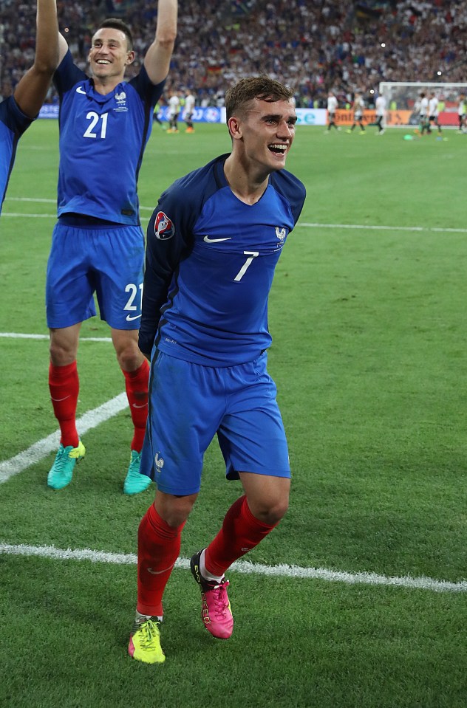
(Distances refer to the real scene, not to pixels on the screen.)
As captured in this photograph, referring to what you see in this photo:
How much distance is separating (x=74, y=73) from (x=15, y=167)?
51.3 feet

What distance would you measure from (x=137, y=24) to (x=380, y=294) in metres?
51.8

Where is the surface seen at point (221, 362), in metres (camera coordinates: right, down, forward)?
(-0.04, 0.03, 3.24)

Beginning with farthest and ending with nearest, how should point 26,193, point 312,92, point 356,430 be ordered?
point 312,92 > point 26,193 > point 356,430

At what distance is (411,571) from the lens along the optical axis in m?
3.87

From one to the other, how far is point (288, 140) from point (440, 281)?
7.31 metres

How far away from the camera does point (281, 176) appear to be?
132 inches

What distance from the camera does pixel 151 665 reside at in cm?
319

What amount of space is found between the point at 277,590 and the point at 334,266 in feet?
24.5

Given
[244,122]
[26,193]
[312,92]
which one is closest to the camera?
[244,122]

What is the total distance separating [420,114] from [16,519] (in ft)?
133

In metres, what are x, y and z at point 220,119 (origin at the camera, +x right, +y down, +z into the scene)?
(-0.70, -12.63, 48.31)

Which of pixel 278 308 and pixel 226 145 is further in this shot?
pixel 226 145

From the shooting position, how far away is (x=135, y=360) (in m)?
4.85

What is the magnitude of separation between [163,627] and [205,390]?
0.98 metres

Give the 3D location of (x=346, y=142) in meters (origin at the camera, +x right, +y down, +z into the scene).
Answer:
(4.01, -7.52, 31.88)

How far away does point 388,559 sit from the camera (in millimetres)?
3992

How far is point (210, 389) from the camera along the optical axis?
3217 millimetres

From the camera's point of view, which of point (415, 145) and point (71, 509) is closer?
point (71, 509)

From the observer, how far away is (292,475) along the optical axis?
16.1ft

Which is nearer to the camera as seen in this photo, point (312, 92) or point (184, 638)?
point (184, 638)

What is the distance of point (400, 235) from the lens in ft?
42.1

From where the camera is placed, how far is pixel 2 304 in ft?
28.8
